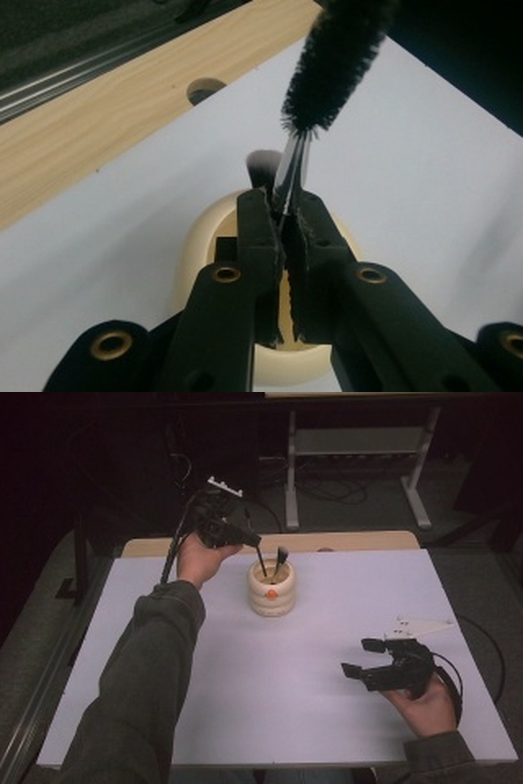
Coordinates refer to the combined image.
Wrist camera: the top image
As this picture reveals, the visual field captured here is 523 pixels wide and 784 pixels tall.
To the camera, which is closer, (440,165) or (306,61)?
(306,61)

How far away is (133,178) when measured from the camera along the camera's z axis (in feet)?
0.928

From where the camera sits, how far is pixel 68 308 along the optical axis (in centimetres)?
22.8

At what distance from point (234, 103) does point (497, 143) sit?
30.7 cm

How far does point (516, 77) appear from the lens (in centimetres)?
48.2

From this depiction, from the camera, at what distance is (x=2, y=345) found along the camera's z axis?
0.687 feet

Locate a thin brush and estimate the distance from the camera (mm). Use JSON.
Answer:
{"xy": [289, 167], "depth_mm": 97}

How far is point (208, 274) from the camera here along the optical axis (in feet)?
0.239

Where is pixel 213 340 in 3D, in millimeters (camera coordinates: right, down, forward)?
(-8, 23, 56)

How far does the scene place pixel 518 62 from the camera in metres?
0.476

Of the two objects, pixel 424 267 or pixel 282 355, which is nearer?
pixel 282 355

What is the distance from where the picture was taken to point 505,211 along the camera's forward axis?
0.371m

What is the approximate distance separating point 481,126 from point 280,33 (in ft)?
0.862

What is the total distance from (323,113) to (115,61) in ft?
4.116

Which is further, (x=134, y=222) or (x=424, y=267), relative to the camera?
(x=424, y=267)

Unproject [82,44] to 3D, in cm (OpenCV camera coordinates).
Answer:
(-59.6, -50.3, 114.7)

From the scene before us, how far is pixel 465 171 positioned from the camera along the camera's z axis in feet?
1.254

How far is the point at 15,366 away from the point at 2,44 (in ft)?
4.043
